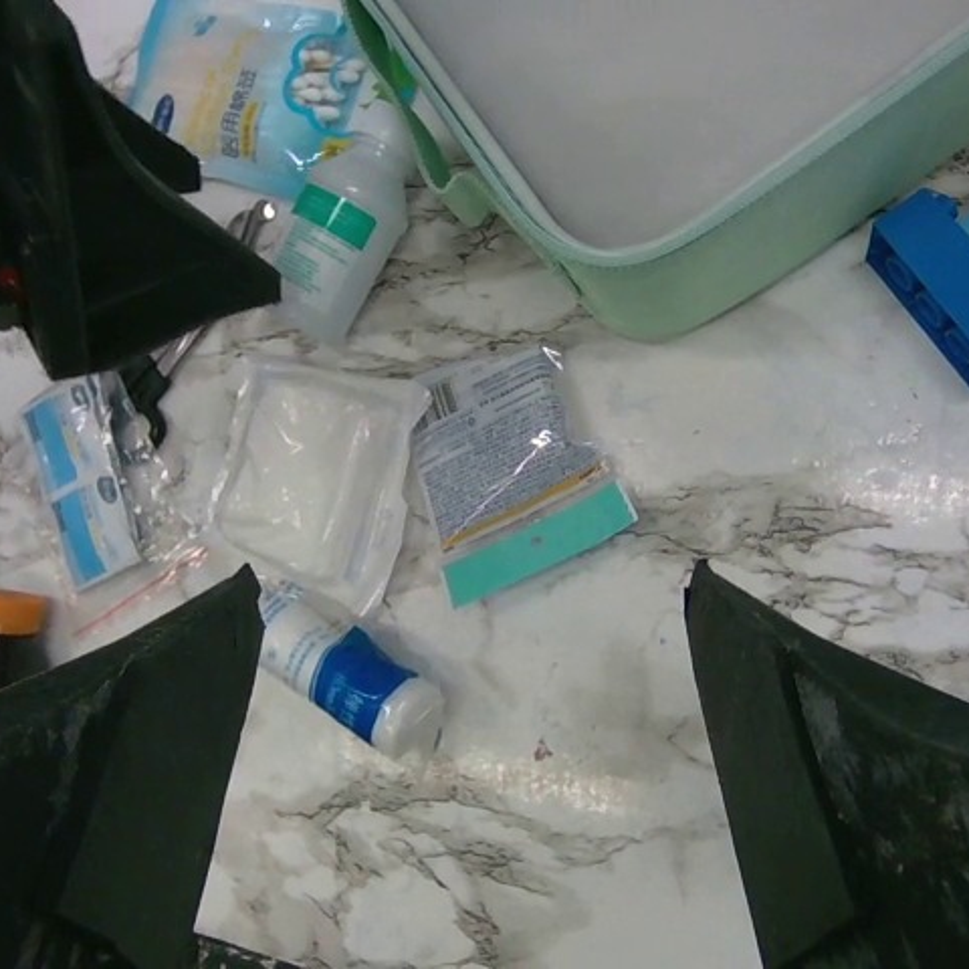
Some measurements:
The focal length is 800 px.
The teal-edged sachet is approximately 0.067 m in width.
As far as I can tell, the blue-labelled vial is 0.308 m from the camera.
